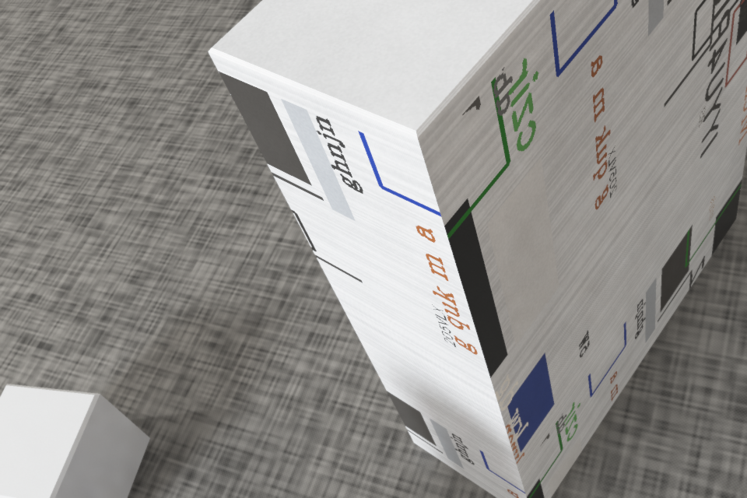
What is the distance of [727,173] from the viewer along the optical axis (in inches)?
12.85

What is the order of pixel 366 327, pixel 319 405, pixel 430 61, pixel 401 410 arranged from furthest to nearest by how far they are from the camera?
1. pixel 319 405
2. pixel 401 410
3. pixel 366 327
4. pixel 430 61

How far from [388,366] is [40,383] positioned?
0.22 metres

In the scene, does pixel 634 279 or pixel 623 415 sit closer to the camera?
pixel 634 279

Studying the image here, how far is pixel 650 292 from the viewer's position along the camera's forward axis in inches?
12.17

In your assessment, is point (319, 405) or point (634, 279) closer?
point (634, 279)

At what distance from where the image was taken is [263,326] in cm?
40.1

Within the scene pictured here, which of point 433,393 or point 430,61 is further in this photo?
point 433,393

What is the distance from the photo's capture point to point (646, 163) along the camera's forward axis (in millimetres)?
249

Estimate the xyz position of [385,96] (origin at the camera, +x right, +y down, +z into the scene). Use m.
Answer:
(0.002, -0.029, 0.157)

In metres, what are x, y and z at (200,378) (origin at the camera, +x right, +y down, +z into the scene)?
(-0.082, 0.061, 0.392)

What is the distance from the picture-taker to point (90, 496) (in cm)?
34.0

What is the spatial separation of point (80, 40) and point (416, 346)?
44.5 centimetres

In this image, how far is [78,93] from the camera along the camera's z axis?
0.55 metres

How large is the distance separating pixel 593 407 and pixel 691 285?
8.0 cm

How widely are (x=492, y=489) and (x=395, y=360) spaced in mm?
83

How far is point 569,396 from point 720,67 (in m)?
0.12

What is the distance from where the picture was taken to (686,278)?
0.34 m

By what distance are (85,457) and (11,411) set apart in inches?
1.60

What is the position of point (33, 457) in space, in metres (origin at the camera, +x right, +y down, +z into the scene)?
(-0.135, 0.083, 0.331)

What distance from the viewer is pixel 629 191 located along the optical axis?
0.811 feet

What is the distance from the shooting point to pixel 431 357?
24.2cm

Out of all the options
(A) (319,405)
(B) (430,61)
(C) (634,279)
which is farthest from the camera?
(A) (319,405)
